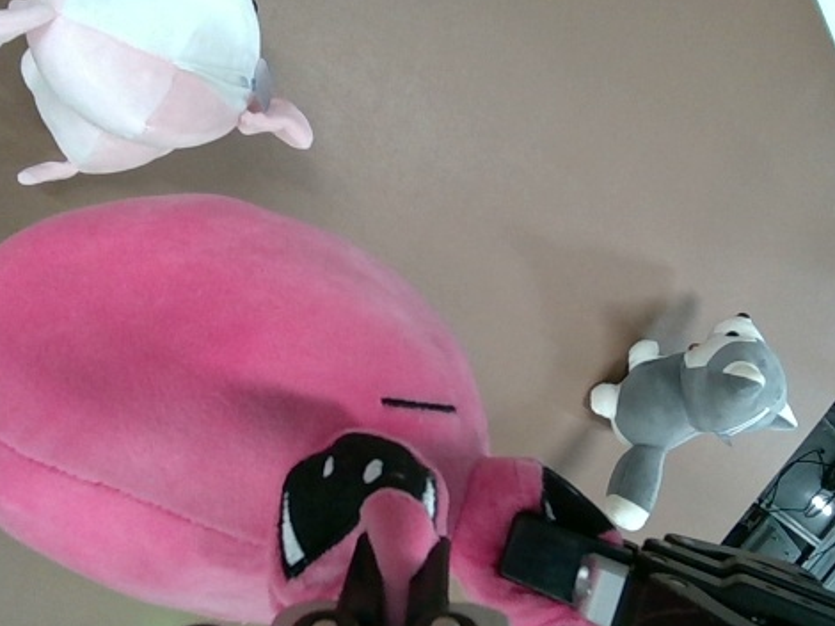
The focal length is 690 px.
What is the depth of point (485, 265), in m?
0.66
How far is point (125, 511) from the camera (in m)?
0.21
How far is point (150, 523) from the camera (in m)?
0.21
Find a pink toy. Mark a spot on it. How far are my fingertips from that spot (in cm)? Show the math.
Where the fingertips would meet: pixel (401, 600), depth: about 16.4 cm
Pink toy: pixel (183, 390), depth: about 22.1 cm
Forward = object depth - fingertip depth = 22.1 - 16.4 = 5.7 cm
Right of the fingertips: about -7.4 cm
Down from the fingertips: about -4.6 cm
Straight-line distance = sqrt(forward^2 + right^2 + down^2) = sqrt(5.7^2 + (-7.4)^2 + (-4.6)^2) = 10.4 cm
